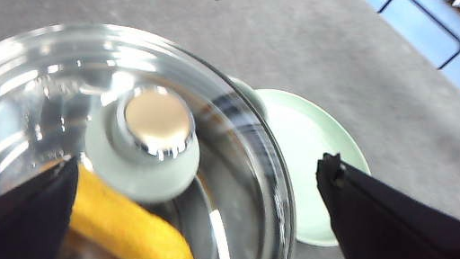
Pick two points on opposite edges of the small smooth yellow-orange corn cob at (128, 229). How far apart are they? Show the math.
Physical size ≈ 3.6 cm
Edges: (112, 255), (143, 208)
Apparent size = √((143 - 112)² + (255 - 208)²) = 56 px
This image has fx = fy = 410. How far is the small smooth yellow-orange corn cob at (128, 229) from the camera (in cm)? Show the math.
Distance = focal length · physical size / apparent size = 410 · 3.6 / 56 = 26.4 cm
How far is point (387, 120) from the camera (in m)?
0.628
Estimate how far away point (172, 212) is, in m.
0.357
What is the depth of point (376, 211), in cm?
9.9
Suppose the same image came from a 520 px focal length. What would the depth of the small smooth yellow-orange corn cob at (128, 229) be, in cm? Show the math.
Distance = focal length · physical size / apparent size = 520 · 3.6 / 56 = 33.4 cm
